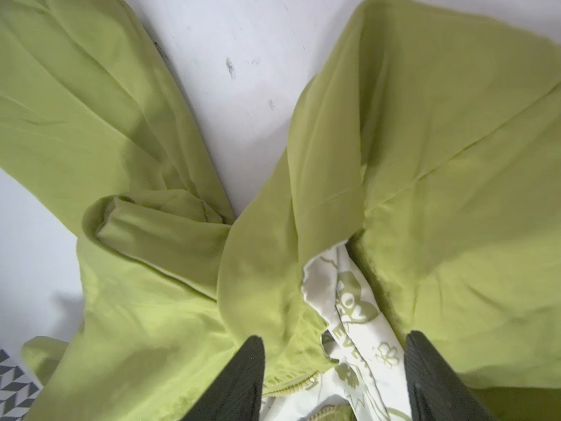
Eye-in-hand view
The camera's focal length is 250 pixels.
- Move the jaws to point at the zipper teeth at [307, 382]: how far each way?
- 1cm to the left, then 10cm down
- How much more must the gripper move forward for its fingers to be level with the zipper teeth at [307, 382]?
- 4cm
